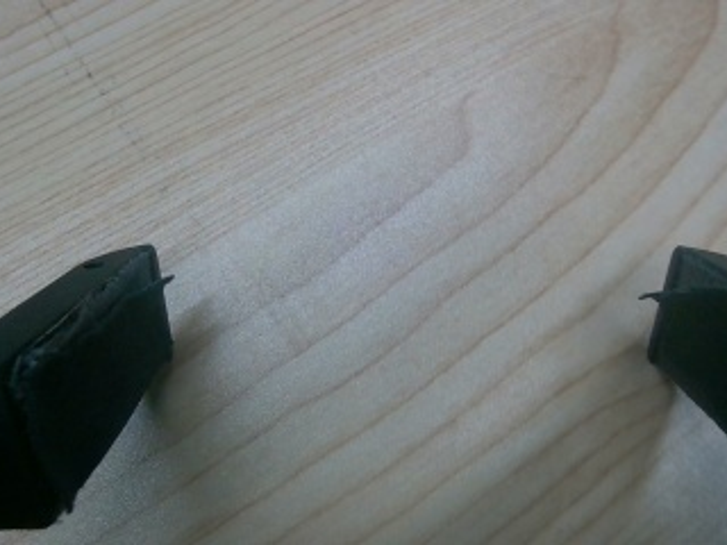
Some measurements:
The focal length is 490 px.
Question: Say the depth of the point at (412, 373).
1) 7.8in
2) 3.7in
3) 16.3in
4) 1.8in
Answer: 2) 3.7in

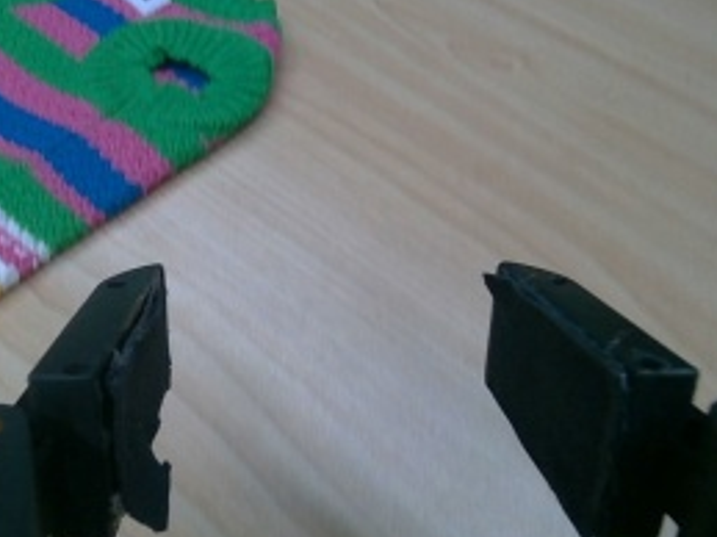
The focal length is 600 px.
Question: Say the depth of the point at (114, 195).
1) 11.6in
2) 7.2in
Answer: 2) 7.2in

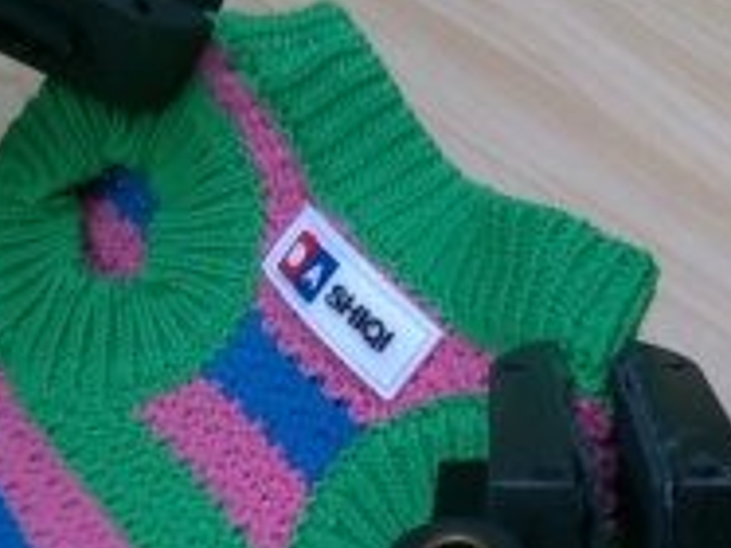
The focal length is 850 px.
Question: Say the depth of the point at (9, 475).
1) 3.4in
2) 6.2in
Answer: 2) 6.2in

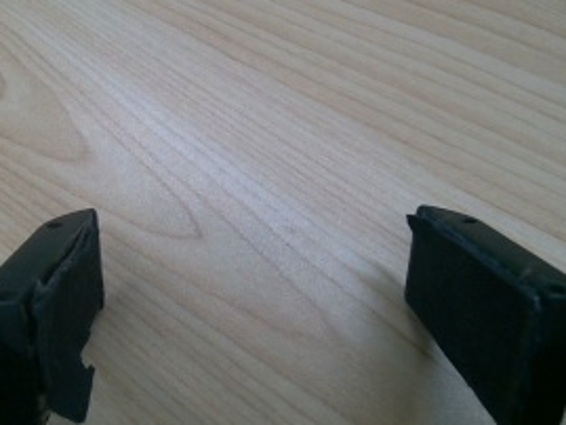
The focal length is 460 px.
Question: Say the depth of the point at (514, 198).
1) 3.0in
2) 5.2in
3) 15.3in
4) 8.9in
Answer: 2) 5.2in

